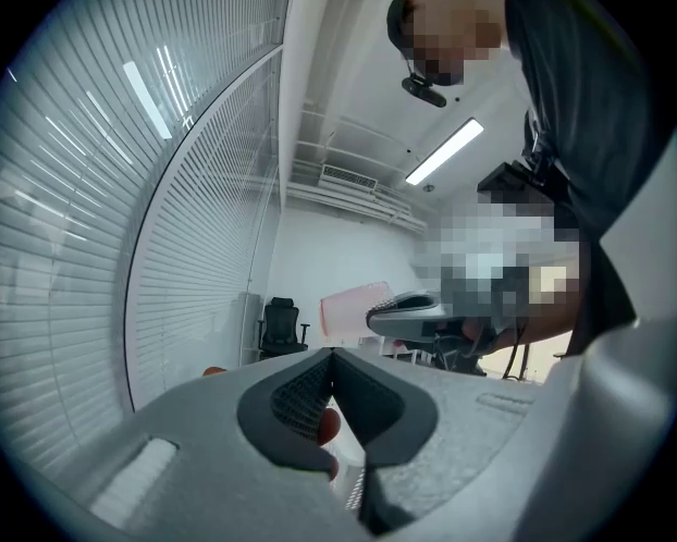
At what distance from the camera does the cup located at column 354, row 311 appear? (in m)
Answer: It's about 0.199 m away.
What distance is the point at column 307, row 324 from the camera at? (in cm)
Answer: 211.3 cm or so.
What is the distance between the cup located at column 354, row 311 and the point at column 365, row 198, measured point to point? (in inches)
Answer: Approximately 111.0 in.
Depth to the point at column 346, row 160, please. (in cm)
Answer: Roughly 251.8 cm.
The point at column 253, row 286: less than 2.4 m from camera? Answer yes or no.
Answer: Yes.
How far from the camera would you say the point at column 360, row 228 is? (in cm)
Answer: About 318.7 cm from the camera.
